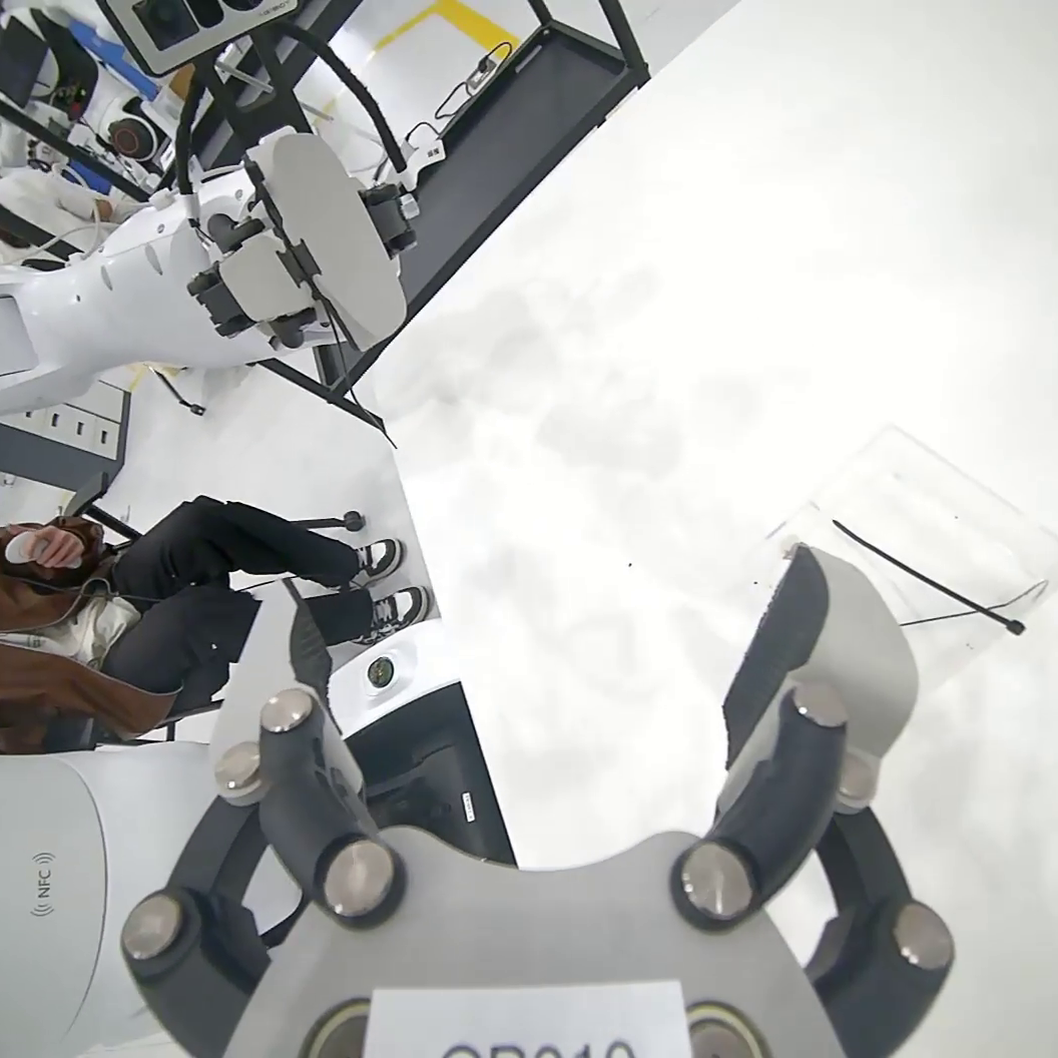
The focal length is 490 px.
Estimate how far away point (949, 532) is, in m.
0.226
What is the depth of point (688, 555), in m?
0.296
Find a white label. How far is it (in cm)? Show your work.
Location: (639, 1019)
Edges: (370, 1019), (685, 1019)
Span in the image = 685 - 370 = 315 px
True span: about 3.7 cm
Depth = focal length * true span / span in the image = 490 * 3.7 / 315 = 5.8 cm
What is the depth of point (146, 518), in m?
2.212
